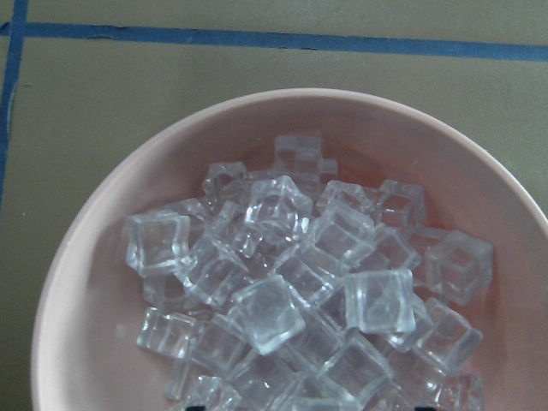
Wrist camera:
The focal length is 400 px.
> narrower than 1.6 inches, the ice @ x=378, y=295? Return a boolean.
true
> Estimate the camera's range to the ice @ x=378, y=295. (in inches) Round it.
6
